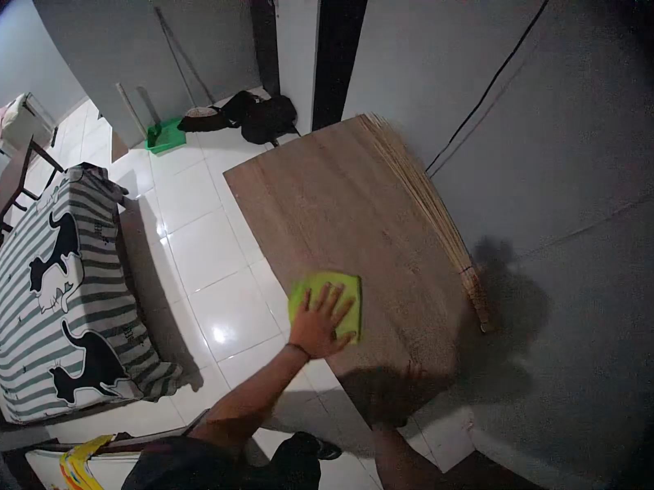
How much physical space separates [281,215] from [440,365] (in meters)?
0.562

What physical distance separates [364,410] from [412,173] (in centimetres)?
64.9

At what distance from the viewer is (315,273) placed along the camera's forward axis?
0.573m

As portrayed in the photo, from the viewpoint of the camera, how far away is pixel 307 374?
1.200 m

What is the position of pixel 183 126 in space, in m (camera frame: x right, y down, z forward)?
(-1.101, -0.931, 1.561)

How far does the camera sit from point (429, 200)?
0.659 m

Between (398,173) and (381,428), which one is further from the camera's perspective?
(398,173)

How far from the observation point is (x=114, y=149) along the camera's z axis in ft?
4.774

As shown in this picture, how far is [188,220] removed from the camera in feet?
4.589

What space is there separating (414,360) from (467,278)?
25.5 centimetres

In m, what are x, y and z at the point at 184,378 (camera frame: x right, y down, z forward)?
(-0.747, 0.722, 1.036)

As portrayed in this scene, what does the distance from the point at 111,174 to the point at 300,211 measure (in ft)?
6.202

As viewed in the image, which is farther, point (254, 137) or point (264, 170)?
point (254, 137)

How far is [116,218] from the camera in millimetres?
1101

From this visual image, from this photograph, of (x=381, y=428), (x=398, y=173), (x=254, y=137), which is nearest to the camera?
(x=381, y=428)

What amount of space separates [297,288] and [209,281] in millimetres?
948

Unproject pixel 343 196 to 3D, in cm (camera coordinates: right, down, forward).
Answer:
(4.4, -12.4, 63.4)

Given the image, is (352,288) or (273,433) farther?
(273,433)

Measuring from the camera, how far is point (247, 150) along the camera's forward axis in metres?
1.533

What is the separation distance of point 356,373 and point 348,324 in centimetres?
12.2

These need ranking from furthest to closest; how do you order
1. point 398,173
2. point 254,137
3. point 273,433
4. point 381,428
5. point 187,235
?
point 254,137
point 187,235
point 273,433
point 398,173
point 381,428

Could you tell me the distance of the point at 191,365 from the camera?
1.107 metres

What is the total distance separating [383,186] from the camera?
65.5cm
